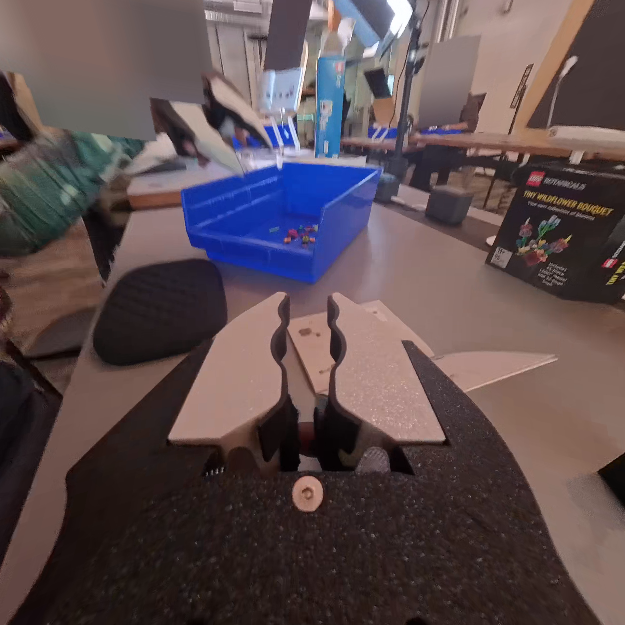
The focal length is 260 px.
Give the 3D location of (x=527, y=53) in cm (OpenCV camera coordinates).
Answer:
(285.5, -343.8, 348.2)

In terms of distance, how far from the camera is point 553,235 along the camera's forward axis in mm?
318

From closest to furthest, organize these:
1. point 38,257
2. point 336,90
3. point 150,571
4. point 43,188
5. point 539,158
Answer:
point 150,571 → point 43,188 → point 336,90 → point 539,158 → point 38,257

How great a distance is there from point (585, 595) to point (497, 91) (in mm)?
5724

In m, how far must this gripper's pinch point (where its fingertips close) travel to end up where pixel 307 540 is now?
0.11

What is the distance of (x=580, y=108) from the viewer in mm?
345

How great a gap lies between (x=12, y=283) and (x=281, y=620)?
8.941ft

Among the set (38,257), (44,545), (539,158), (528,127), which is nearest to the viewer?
(44,545)

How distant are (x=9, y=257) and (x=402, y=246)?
1.862 feet

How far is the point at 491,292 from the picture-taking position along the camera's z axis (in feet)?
1.12

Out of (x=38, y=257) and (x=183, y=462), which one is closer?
(x=183, y=462)

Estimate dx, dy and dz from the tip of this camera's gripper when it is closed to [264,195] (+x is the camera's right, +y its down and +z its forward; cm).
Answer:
(-9.1, -21.9, 36.3)

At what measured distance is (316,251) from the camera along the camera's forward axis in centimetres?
31.5

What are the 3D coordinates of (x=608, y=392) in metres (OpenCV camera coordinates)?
(0.246, 0.066, 0.217)

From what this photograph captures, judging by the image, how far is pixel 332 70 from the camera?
703 millimetres

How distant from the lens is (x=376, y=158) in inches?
103.32

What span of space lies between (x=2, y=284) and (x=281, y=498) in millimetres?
2737

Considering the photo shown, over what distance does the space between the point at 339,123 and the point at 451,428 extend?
0.92 m

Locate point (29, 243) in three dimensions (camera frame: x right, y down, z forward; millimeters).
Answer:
(-368, -90, 341)

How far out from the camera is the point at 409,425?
0.07 metres

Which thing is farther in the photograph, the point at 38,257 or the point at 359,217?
the point at 38,257

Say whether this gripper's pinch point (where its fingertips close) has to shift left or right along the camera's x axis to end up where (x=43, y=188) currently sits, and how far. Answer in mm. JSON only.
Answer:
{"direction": "left", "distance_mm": 328}

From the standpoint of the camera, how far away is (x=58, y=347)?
1.088 feet

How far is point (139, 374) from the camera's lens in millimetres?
234

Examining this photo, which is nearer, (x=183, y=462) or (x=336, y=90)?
(x=183, y=462)

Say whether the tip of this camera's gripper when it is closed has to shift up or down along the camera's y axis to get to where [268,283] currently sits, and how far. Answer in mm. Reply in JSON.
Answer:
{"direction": "up", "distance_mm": 32}
